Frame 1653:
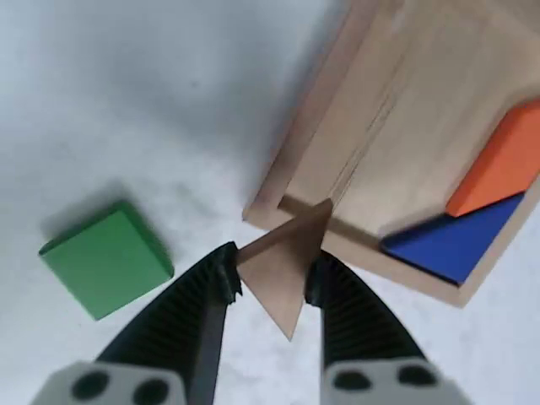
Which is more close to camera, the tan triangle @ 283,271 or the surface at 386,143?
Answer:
the tan triangle @ 283,271
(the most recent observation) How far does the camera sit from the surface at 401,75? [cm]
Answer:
14.4 centimeters
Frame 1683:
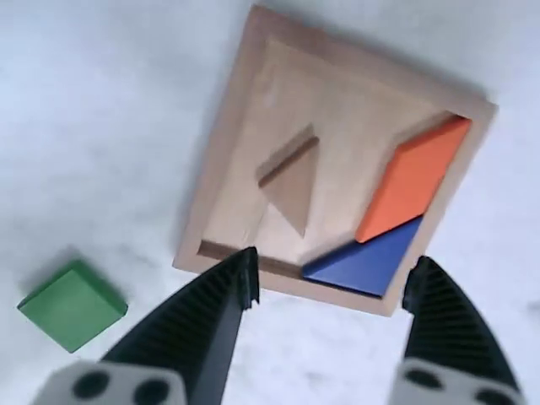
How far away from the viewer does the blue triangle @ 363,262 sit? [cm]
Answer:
19.8 centimeters
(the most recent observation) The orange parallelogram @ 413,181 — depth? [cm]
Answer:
18.6 centimeters
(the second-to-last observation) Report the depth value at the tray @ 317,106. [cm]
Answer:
14.0 centimeters
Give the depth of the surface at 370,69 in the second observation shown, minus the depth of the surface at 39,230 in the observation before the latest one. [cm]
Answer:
3.2 centimeters
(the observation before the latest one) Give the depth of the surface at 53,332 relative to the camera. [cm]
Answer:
15.1 centimeters
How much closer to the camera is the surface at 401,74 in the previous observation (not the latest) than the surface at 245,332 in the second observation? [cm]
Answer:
6.4 centimeters
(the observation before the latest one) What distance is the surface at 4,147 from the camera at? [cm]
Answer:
12.2 centimeters
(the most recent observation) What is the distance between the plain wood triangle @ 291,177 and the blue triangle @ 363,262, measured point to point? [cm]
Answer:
6.0 centimeters
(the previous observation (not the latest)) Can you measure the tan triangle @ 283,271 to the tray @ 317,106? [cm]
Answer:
6.3 centimeters
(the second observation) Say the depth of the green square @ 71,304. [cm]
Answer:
17.6 centimeters
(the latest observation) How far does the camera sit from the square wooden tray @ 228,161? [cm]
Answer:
17.0 centimeters
